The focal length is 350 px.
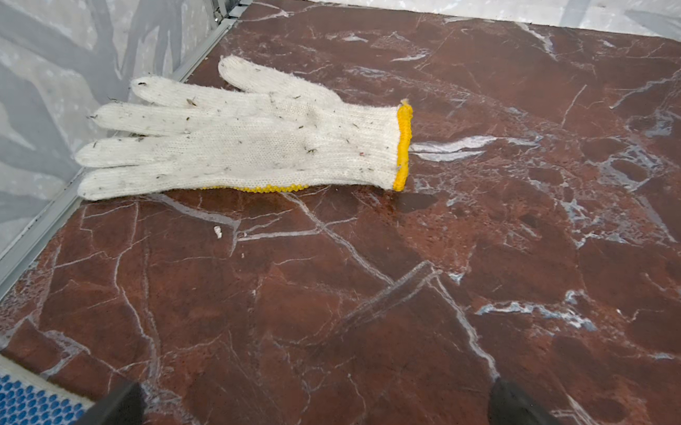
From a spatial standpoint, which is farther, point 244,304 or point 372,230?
point 372,230

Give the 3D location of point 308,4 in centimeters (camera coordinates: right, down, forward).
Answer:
(-3.7, -21.2, 37.5)

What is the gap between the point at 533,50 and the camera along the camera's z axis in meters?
0.324

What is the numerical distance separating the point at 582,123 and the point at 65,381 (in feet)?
1.150

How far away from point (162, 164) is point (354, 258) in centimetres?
13.9

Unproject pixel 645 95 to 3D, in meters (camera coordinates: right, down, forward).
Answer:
(0.233, -0.085, 0.288)

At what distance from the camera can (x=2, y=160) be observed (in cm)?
23.7

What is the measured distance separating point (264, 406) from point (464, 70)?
281 millimetres

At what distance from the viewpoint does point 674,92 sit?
0.289m

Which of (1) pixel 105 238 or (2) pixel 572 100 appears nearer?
(1) pixel 105 238

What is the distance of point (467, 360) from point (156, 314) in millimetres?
156

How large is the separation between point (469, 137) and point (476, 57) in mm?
101

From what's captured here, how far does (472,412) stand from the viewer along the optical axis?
160mm

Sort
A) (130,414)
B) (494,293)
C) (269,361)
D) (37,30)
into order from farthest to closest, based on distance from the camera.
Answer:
(37,30) → (494,293) → (269,361) → (130,414)

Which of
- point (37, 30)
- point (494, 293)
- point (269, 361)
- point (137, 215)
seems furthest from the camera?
point (37, 30)

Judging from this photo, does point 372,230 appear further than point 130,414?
Yes

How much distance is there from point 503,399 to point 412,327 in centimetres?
8.8

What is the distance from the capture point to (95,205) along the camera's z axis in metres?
0.217

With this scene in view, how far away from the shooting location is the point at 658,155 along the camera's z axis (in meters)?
0.251

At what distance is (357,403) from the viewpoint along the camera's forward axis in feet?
0.524

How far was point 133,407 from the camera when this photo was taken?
0.294 ft

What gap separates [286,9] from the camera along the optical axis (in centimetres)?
37.0

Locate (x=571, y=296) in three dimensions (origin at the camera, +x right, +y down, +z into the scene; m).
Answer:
(0.117, 0.040, 0.192)
